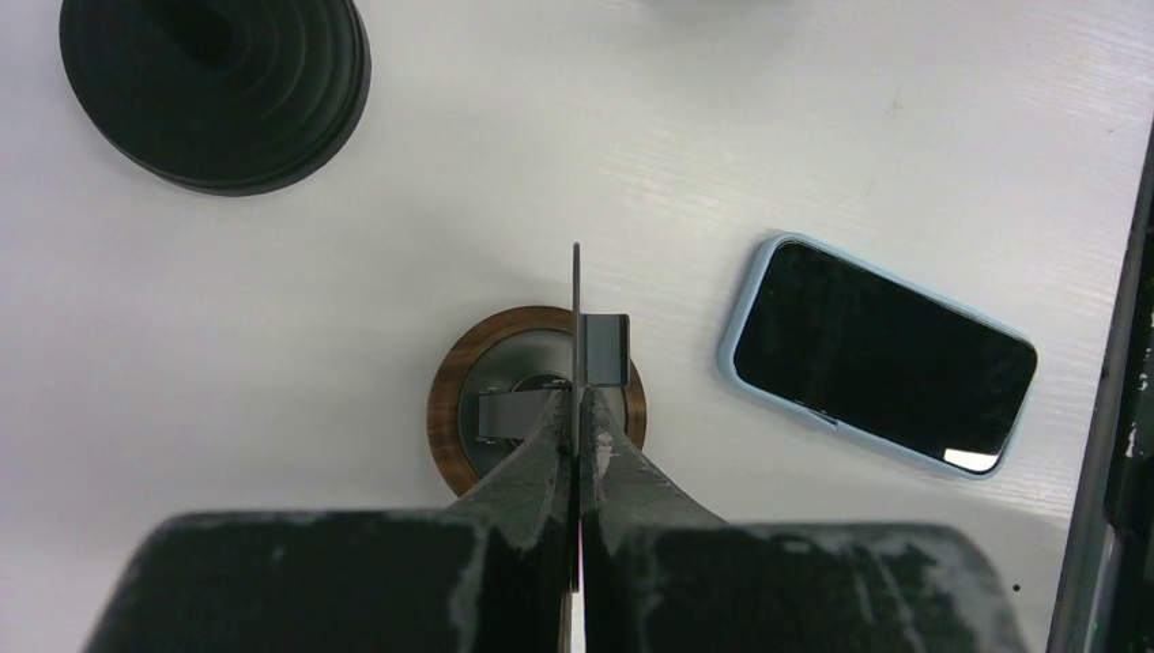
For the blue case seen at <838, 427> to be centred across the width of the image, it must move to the left.
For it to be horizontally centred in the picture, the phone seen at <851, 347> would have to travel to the left.
